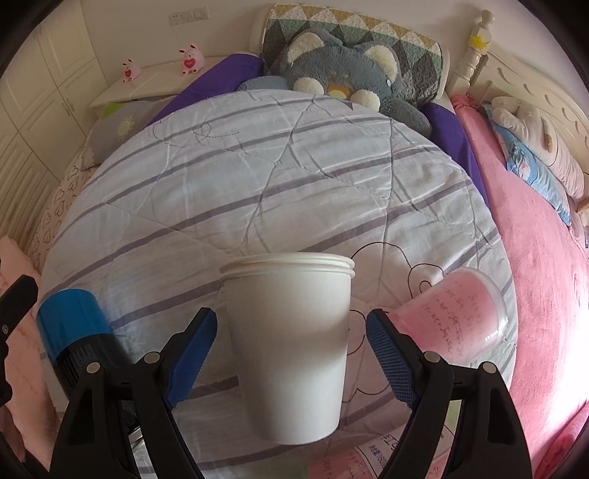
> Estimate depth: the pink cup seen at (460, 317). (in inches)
Depth: 4 inches.
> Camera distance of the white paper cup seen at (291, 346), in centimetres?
Maybe 9 centimetres.
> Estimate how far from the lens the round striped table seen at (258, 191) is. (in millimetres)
188 millimetres or so.
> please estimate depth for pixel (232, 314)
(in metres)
Roughly 0.10 metres from the viewpoint.
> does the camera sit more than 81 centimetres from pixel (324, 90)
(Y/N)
N
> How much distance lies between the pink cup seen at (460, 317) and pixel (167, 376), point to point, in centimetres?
Roughly 14 centimetres.
